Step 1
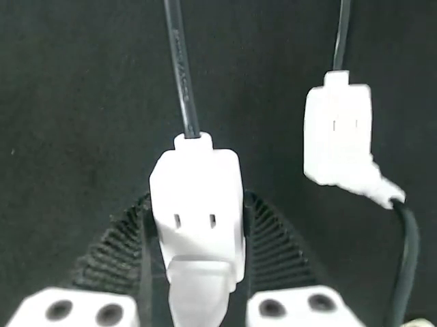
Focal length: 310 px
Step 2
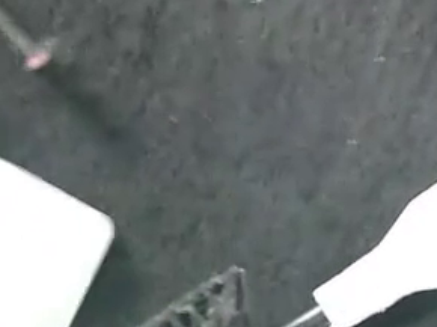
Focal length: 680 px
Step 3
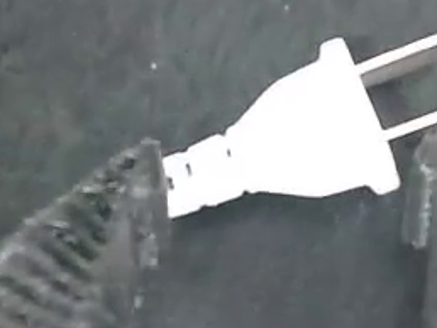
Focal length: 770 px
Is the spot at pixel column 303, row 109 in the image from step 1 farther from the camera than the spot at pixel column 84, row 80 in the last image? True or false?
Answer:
true
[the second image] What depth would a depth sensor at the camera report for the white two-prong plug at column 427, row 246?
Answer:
5.1in
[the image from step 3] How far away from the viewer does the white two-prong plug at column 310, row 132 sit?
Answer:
5.1in
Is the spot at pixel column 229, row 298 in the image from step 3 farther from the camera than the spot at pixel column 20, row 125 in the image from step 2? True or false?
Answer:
false
